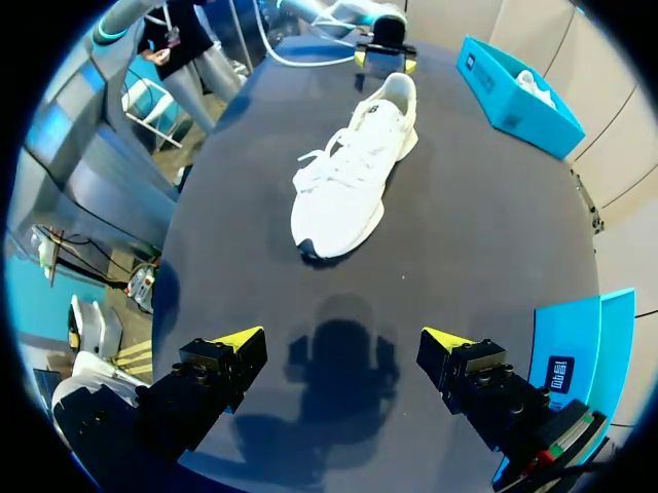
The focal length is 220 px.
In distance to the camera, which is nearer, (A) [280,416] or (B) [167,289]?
(A) [280,416]

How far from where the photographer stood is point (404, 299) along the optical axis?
26.1cm

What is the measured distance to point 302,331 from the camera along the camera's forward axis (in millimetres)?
253

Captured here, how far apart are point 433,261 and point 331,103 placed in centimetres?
36.4

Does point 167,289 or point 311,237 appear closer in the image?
point 311,237

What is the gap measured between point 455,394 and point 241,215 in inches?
12.96

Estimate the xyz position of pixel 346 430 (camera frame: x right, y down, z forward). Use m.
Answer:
(0.004, 0.233, 0.212)

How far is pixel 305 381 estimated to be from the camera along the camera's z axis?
23.4 cm

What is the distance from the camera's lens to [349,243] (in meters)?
0.24

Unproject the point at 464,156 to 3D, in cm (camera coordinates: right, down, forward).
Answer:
(22.1, -17.7, 32.6)

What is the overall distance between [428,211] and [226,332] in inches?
13.11

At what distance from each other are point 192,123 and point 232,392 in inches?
96.22

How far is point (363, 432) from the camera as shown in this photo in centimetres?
21.1

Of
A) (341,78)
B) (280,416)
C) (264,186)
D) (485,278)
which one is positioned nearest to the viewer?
(280,416)

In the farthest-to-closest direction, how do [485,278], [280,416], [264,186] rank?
[264,186] > [485,278] > [280,416]

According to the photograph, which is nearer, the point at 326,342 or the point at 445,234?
the point at 326,342

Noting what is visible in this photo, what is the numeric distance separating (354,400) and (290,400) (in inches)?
3.23

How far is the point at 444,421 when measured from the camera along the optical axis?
20.8cm

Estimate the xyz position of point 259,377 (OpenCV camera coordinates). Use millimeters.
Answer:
(-111, 164, 235)

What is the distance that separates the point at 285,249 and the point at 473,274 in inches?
10.43

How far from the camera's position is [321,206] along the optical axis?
233 mm

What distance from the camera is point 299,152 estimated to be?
1.081ft

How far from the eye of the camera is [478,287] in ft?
0.86
